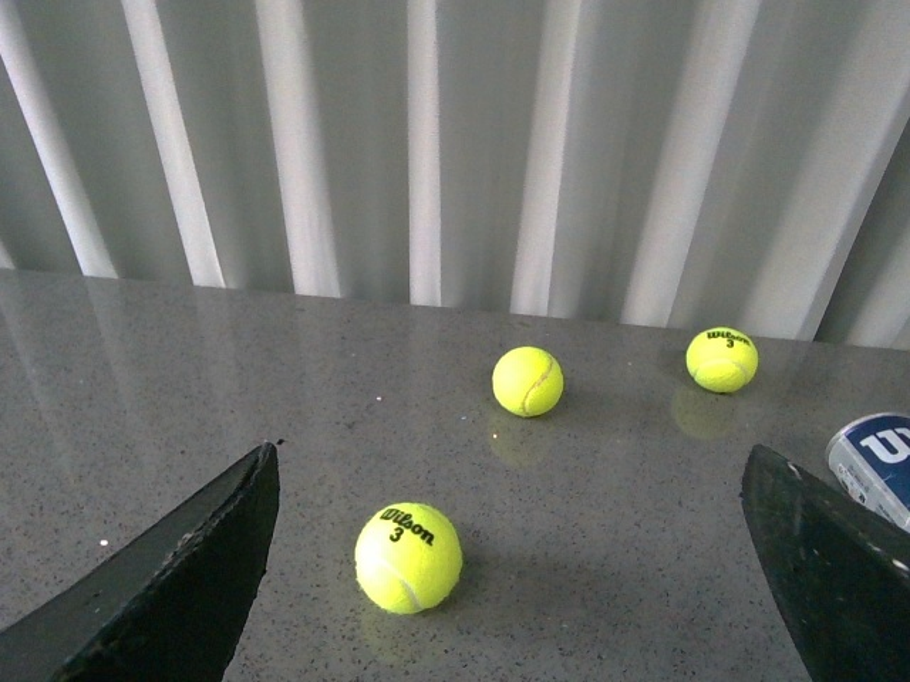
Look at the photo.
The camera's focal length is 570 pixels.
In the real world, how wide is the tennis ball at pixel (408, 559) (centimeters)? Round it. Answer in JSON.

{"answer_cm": 7}

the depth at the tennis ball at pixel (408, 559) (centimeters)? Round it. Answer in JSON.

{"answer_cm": 34}

